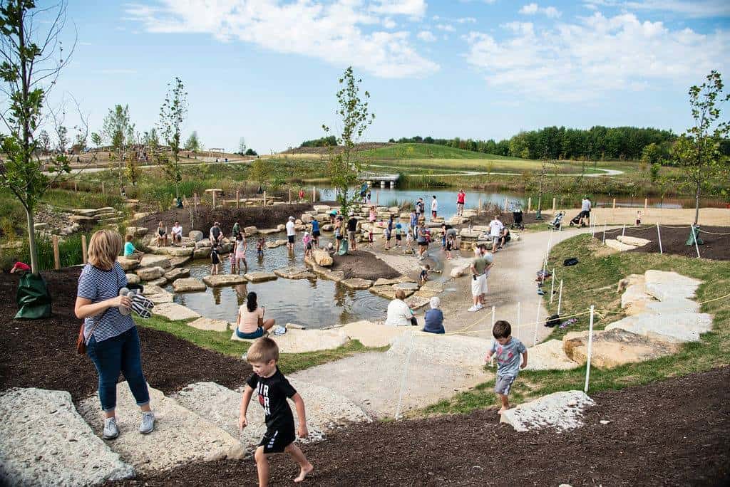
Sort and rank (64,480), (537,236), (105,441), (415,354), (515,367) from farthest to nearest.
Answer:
1. (537,236)
2. (415,354)
3. (515,367)
4. (105,441)
5. (64,480)

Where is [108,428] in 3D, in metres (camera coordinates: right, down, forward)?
(-2.57, 1.85, 4.84)

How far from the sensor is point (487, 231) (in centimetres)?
2414

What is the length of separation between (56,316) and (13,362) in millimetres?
2103

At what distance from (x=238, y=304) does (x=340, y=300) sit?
320 centimetres

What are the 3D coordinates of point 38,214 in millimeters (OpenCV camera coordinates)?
(-16765, -1484, 24891)

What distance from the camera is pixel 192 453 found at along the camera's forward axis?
15.3 feet

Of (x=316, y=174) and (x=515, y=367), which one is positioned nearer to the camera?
(x=515, y=367)

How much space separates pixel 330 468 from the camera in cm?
460

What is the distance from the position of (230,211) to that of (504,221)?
53.5 ft

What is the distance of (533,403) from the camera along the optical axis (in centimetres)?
590

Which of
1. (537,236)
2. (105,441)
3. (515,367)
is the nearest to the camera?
(105,441)

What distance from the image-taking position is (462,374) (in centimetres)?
784

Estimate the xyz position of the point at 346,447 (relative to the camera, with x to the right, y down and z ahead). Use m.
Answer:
(-0.20, 2.17, 5.14)

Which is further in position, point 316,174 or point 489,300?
point 316,174

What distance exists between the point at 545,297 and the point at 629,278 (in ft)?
7.45

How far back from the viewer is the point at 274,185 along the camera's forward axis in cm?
4191

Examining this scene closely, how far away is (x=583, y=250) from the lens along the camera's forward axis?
1816 cm

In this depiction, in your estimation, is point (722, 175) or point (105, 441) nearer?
point (105, 441)

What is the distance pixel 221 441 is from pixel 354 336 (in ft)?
17.5

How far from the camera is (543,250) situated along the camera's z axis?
20234 millimetres

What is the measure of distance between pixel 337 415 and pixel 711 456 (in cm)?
387

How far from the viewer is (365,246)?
78.7 ft
